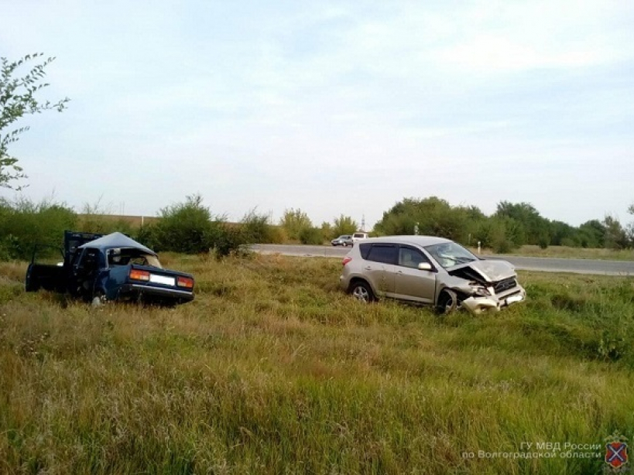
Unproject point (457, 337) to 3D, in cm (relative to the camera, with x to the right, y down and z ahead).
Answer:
(236, 169, 875)

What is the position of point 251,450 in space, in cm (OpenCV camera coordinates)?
(-48, 155, 379)

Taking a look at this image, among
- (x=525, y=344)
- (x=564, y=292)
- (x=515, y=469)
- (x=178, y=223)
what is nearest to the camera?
(x=515, y=469)

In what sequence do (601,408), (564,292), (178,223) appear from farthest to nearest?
(178,223)
(564,292)
(601,408)

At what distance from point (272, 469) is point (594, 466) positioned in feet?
7.40

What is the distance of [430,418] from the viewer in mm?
4134

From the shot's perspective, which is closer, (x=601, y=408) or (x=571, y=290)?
(x=601, y=408)

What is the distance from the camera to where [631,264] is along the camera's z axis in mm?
27716

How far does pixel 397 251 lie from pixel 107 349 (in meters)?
8.00

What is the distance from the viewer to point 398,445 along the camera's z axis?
12.4ft

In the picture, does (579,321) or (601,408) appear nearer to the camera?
(601,408)

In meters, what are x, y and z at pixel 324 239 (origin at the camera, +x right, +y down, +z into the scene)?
(0.89, 0.23, 59.96)

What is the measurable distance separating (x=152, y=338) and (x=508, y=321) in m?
6.24

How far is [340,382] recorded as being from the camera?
15.5 feet

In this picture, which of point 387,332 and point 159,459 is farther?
point 387,332

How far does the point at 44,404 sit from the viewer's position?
4206 mm

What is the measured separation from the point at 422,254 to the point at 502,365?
17.5 ft

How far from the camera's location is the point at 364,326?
9963mm

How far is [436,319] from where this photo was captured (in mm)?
10492

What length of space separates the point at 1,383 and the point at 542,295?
10855mm

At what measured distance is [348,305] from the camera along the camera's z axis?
37.7 ft

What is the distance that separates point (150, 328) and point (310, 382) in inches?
138

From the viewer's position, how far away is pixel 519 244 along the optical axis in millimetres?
51709
